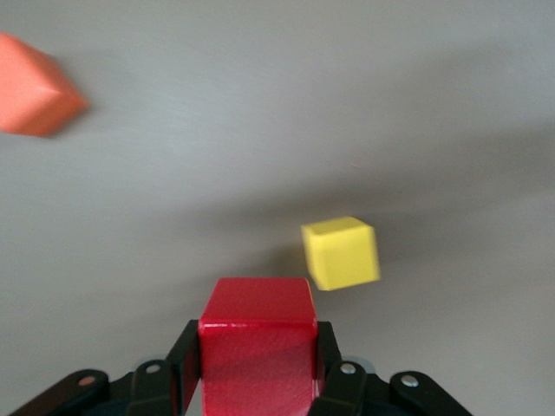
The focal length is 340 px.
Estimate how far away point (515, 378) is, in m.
0.38
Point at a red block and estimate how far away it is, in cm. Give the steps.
Position in the image: (39, 99)
Opposite edges: (43, 54), (43, 135)
Size in pixels = 135 − 54 = 81 px
Real size ≈ 6.1 cm
Distance from the camera = focal length × real size ÷ size in pixels = 340 × 6.1 ÷ 81 = 25.6 cm
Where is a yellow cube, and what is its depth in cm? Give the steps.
Position in the image: (340, 244)
Opposite edges: (335, 219), (348, 285)
Size in pixels = √((348 − 335)² + (285 − 219)²) = 67 px
Real size ≈ 6.0 cm
Distance from the camera = focal length × real size ÷ size in pixels = 340 × 6.0 ÷ 67 = 30.4 cm
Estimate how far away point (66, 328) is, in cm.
30.8
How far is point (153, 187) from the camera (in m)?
0.30
